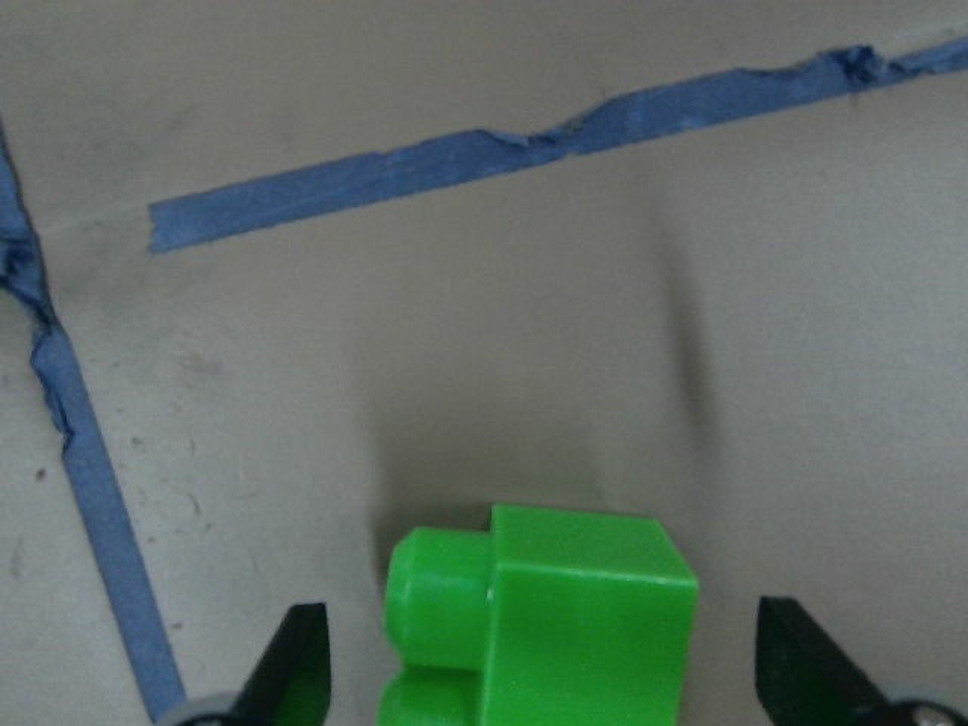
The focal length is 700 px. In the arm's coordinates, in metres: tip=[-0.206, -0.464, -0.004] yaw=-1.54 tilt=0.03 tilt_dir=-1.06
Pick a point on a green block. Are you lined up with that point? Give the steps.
Green block: at (552, 619)
Going straight down, the gripper lands at: (538, 616)
Gap right in the picture ≈ -0.001 m
Gap up in the picture ≈ 0.013 m
Picture right, in the arm's axes = (cos(yaw), sin(yaw)) = (cos(-1.54), sin(-1.54)) = (0.031, -1.000)
Picture up, in the arm's axes = (-sin(yaw), cos(yaw)) = (1.000, 0.031)
Move = gap right * picture right + gap up * picture up = -0.001 * (0.031, -1.000) + 0.013 * (1.000, 0.031) = (0.013, 0.001) m
New position = tip + move = (-0.206, -0.464) + (0.013, 0.001) = (-0.193, -0.463) m
Distance to move = sqrt(0.013^2 + 0.001^2) = 0.013 m
Lined up (within 0.02 m)? 0.013 < 0.02, so yes
